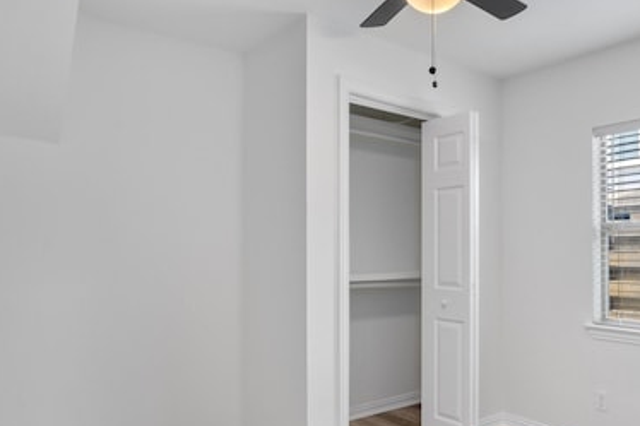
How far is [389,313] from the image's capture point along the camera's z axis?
4.47 meters

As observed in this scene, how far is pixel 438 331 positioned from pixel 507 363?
778mm

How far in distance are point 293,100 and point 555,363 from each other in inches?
96.8

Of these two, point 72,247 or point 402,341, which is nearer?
point 72,247

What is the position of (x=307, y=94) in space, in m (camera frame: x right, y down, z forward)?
(-0.06, -0.64, 3.03)

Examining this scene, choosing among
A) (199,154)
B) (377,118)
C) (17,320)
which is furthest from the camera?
(377,118)

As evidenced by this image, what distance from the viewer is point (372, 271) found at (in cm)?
431

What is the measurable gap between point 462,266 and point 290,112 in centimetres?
141

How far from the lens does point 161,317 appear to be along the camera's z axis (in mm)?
3348

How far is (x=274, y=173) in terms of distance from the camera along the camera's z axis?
3.30 metres

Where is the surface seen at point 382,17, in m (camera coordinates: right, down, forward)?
(0.28, -0.84, 2.36)

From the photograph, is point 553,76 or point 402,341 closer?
point 553,76

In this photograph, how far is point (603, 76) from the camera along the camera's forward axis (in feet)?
10.9

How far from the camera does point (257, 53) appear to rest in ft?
11.7

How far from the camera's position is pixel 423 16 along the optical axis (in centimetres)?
301

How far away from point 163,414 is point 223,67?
2.19 meters

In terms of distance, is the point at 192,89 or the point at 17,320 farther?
the point at 192,89

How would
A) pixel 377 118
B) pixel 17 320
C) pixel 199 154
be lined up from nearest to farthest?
pixel 17 320 < pixel 199 154 < pixel 377 118

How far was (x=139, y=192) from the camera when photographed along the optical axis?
131 inches

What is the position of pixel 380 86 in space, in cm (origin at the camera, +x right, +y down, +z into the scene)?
(39, -77, 333)

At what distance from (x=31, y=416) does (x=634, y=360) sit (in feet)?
11.2

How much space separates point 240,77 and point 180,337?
67.4 inches

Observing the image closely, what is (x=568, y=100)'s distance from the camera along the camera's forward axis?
3.53 m
